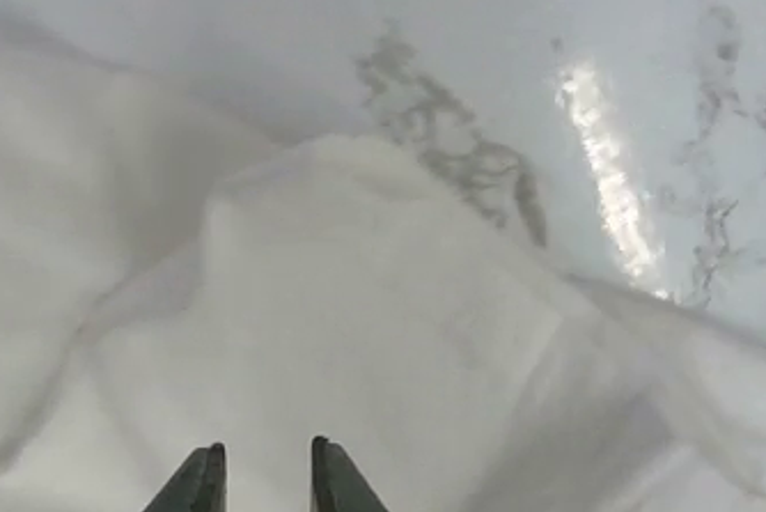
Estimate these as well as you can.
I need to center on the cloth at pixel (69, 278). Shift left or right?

Left

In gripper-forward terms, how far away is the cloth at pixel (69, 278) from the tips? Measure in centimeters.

6.8 cm

